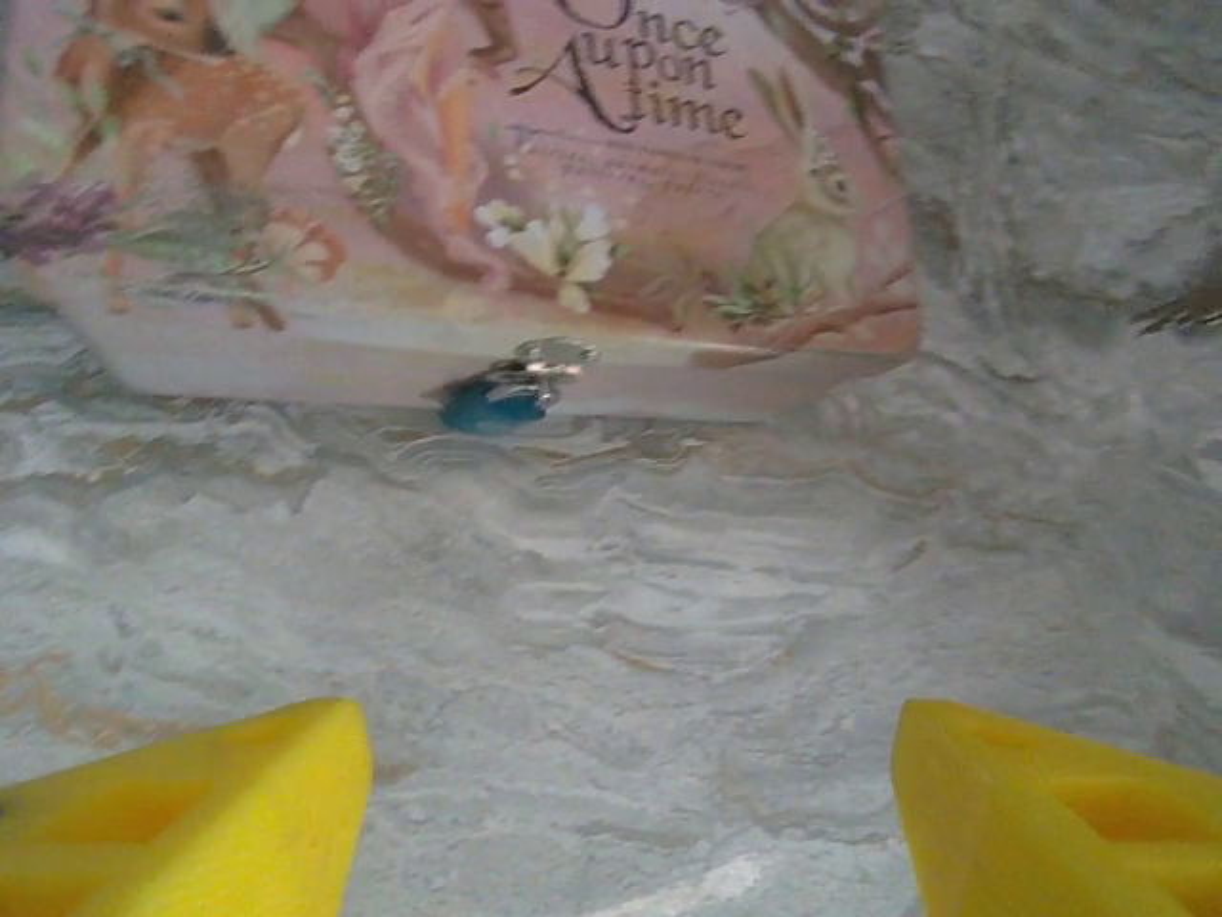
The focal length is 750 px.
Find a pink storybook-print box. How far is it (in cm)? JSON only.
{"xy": [337, 201], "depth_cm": 17.5}
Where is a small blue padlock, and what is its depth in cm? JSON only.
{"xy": [510, 396], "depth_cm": 22.5}
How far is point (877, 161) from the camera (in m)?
0.25
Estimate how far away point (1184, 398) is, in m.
0.43
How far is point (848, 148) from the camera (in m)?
0.24
